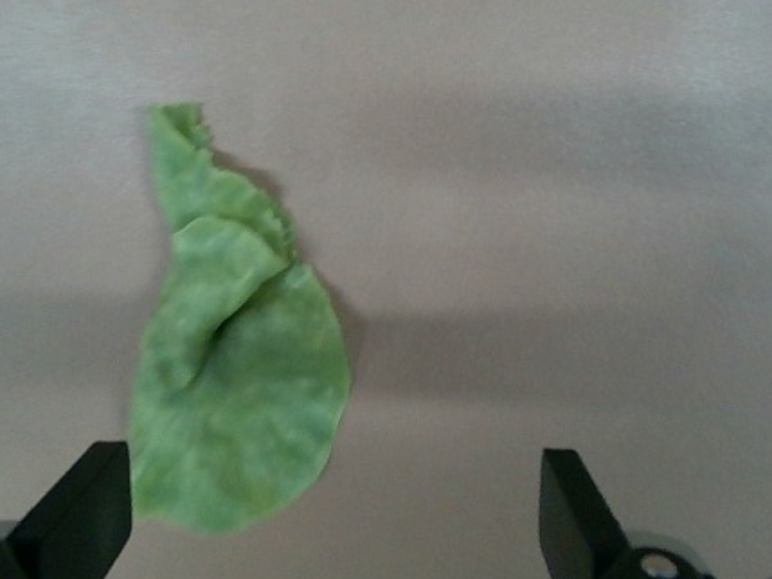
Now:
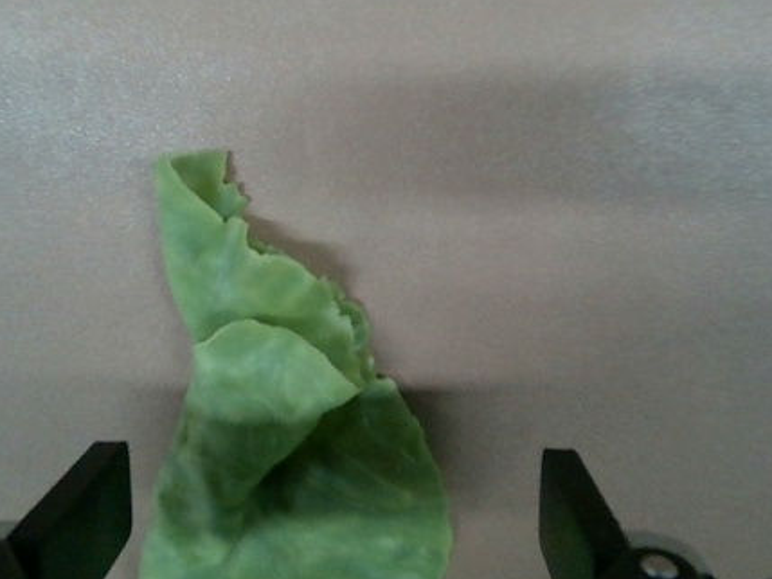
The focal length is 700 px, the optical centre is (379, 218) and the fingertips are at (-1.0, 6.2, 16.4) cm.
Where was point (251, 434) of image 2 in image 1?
[209, 296]
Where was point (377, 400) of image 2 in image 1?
[298, 276]
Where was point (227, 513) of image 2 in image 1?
[193, 350]
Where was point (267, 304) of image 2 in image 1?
[223, 207]
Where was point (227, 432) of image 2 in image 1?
[192, 295]
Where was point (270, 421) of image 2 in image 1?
[223, 286]
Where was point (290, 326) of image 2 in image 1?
[239, 220]
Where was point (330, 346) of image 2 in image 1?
[266, 237]
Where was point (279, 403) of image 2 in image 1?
[230, 273]
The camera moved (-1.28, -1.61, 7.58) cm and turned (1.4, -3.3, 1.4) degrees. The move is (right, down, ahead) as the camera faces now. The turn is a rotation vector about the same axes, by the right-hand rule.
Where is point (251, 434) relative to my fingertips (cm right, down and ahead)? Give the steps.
In image 1: (209, 296)
Lens distortion: small
Without the rotation = (209, 296) rotated by (-1.4, 3.3, -1.4) degrees = (253, 316)
Shift in y = 316 − 434 = -118 px
Pixels from centre = 316 − 218 = 98 px
Depth = (focal length × move down − pixels from centre × move ahead) / shift = (700 × (-1.61) − 98 × 7.58) / (-118) = (-1127 − 742.84) / (-118) = -1869.84 / (-118) = 15.8 cm
Right of the camera = (x − centre x) × depth / focal length = (251 − 379) × 15.8 / 700 = -2.9 cm
Down from the camera = (y − centre y) × depth / focal length = (434 − 218) × 15.8 / 700 = 4.9 cm
Offset = (right, down, depth) − fingertips = (-2.9, 4.9, 15.8) − (-1.0, 6.2, 16.4) = (-1.9, -1.3, -0.6) cm
Is that point where the fingertips would close? maybe
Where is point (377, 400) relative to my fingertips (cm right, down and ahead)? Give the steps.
In image 1: (298, 276)
Lens distortion: small
Without the rotation = (298, 276) rotated by (-1.4, 3.3, -1.4) degrees = (340, 294)
Shift in y = 294 − 400 = -106 px
Pixels from centre = 294 − 218 = 76 px
Depth = (focal length × move down − pixels from centre × move ahead) / shift = (700 × (-1.61) − 76 × 7.58) / (-106) = (-1127 − 576.08) / (-106) = -1703.08 / (-106) = 16.1 cm
Right of the camera = (x − centre x) × depth / focal length = (377 − 379) × 16.1 / 700 = 0.0 cm
Down from the camera = (y − centre y) × depth / focal length = (400 − 218) × 16.1 / 700 = 4.2 cm
Offset = (right, down, depth) − fingertips = (0.0, 4.2, 16.1) − (-1.0, 6.2, 16.4) = (1.0, -2.0, -0.3) cm
Is that point where the fingertips would close? no
